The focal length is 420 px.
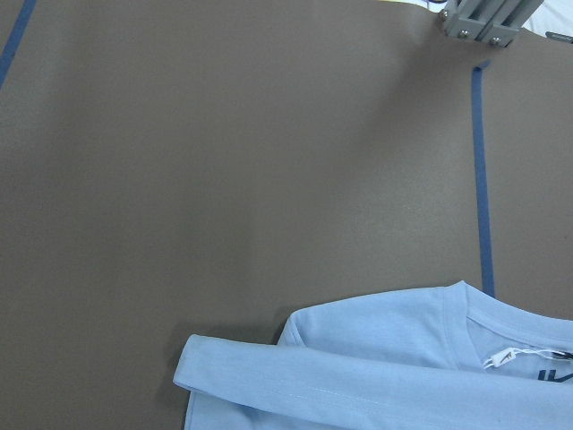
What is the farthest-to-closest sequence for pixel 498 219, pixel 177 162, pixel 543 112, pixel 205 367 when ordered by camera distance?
1. pixel 543 112
2. pixel 498 219
3. pixel 177 162
4. pixel 205 367

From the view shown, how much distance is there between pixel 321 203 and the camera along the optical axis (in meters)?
0.326

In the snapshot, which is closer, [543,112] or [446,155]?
[446,155]

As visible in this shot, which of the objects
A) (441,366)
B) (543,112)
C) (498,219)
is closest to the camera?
(441,366)

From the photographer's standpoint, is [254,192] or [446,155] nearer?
[254,192]

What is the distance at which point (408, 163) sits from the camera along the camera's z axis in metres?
0.350

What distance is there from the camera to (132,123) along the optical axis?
0.326 m

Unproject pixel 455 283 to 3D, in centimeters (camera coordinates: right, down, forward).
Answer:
(12.9, 5.1, 31.9)

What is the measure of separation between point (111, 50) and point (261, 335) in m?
0.261

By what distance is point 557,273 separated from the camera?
13.15 inches

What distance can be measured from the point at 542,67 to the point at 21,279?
0.486 m

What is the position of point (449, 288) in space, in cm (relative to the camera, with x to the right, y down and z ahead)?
(12.3, 5.4, 31.4)

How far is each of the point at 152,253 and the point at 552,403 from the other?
30.4 cm

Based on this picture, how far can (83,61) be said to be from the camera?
1.111ft

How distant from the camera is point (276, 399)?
0.882 feet

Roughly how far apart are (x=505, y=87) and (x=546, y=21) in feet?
0.905

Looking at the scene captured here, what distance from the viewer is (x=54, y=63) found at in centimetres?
33.4

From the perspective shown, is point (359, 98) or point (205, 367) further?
point (359, 98)

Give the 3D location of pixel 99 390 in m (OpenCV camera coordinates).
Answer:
(-0.117, 0.108, 0.261)

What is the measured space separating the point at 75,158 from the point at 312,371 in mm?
230

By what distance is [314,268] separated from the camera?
1.010ft

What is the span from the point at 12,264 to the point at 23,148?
0.290 feet

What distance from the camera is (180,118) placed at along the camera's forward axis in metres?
0.334
